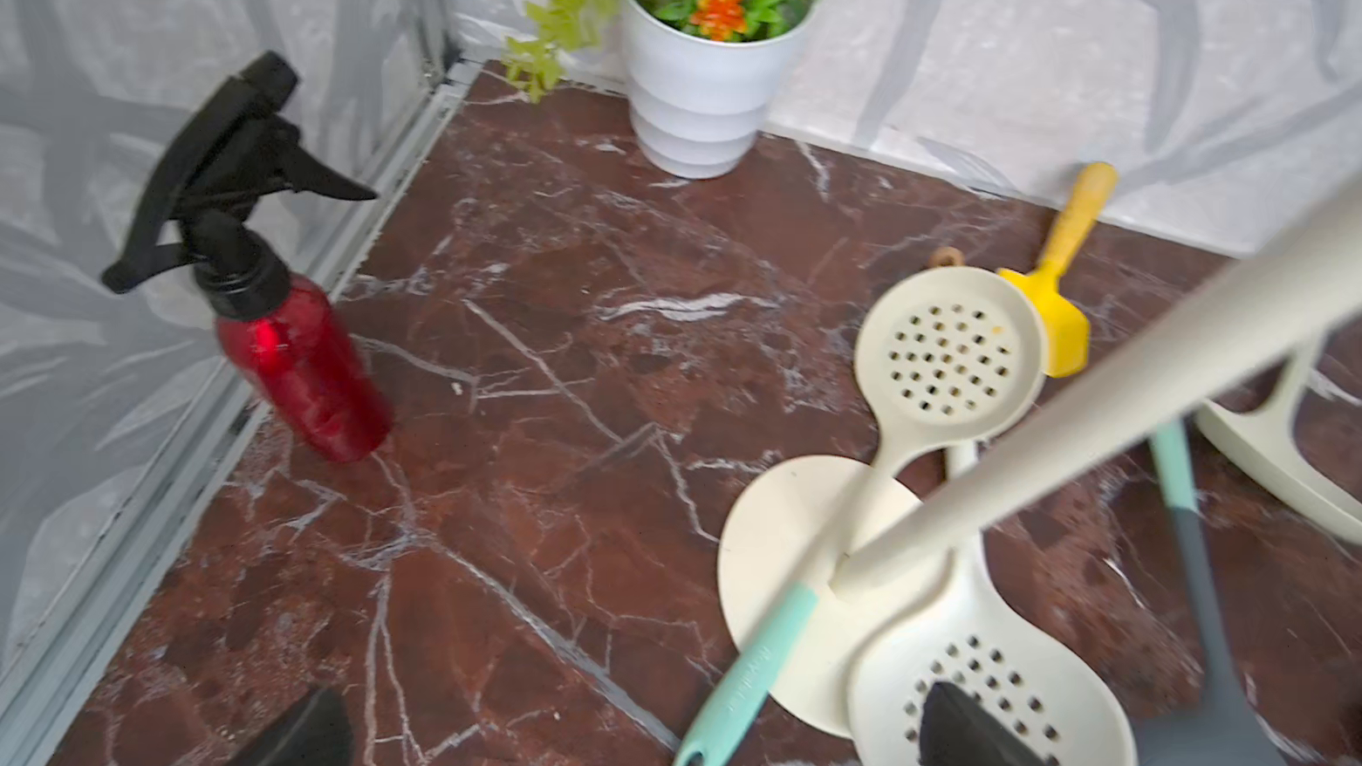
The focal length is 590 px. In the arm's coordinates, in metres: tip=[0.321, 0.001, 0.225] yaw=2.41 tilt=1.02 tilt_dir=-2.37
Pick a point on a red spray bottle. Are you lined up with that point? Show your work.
Red spray bottle: at (302, 372)
Where the gripper would land if it went straight down: (587, 750)
Error right in the picture ≈ -0.137 m
Error up in the picture ≈ 0.136 m
Picture right, in the arm's axes = (cos(yaw), sin(yaw)) = (cos(2.41), sin(2.41)) = (-0.744, 0.668)
Picture up, in the arm's axes = (-sin(yaw), cos(yaw)) = (-0.668, -0.744)
Move = error right · picture right + error up · picture up = -0.137 · (-0.744, 0.668) + 0.136 · (-0.668, -0.744) = (0.011, -0.193) m
Goal = tip + move = (0.321, 0.001) + (0.011, -0.193) = (0.332, -0.192) m
Distance to move = √(0.011² + (-0.193)²) = 0.193 m
Lined up (within 0.02 m)? 0.193 ≥ 0.02, so no
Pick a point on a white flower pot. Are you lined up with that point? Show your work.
White flower pot: at (701, 92)
Where the gripper would land if it went straight down: (587, 750)
Error right in the picture ≈ 0.056 m
Error up in the picture ≈ 0.343 m
Picture right, in the arm's axes = (cos(yaw), sin(yaw)) = (cos(2.41), sin(2.41)) = (-0.744, 0.668)
Picture up, in the arm's axes = (-sin(yaw), cos(yaw)) = (-0.668, -0.744)
Move = error right · picture right + error up · picture up = 0.056 · (-0.744, 0.668) + 0.343 · (-0.668, -0.744) = (-0.271, -0.218) m
Goal = tip + move = (0.321, 0.001) + (-0.271, -0.218) = (0.050, -0.217) m
Distance to move = √((-0.271)² + (-0.218)²) = 0.348 m
Lined up (within 0.02 m)? 0.348 ≥ 0.02, so no
